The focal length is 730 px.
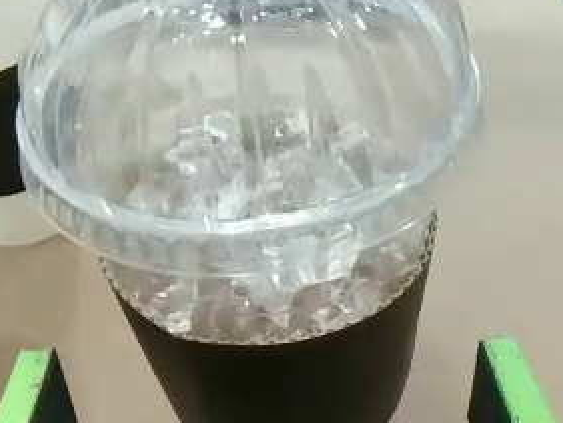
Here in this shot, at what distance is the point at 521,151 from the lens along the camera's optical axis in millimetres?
348

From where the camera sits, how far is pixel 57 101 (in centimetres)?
11.7

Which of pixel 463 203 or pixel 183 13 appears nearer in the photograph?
pixel 183 13

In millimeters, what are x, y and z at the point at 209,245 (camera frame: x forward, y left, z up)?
(111, 11, -5)

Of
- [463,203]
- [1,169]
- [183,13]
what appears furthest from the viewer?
[463,203]

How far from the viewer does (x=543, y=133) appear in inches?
14.09

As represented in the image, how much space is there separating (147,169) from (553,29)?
0.399 meters

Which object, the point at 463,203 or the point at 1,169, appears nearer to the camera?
the point at 1,169

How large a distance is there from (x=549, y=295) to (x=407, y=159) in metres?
0.192

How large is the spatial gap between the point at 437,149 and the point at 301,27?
29mm

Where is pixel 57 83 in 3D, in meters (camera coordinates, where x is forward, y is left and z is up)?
(0.117, 0.038, 0.021)

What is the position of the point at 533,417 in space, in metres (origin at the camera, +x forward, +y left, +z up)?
(0.102, -0.037, -0.032)

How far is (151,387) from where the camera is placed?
0.262 metres

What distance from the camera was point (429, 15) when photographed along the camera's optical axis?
11.4cm

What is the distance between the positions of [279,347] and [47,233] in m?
0.219

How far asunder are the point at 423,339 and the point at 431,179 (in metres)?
0.167

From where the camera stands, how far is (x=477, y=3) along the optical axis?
1.561 feet

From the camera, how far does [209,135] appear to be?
0.354ft

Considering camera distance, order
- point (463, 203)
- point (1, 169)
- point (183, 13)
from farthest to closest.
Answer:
point (463, 203)
point (1, 169)
point (183, 13)

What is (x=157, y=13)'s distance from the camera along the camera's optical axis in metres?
0.109

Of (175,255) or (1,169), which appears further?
(1,169)

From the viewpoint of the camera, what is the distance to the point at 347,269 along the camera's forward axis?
0.125 metres

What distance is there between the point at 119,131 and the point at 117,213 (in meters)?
0.013
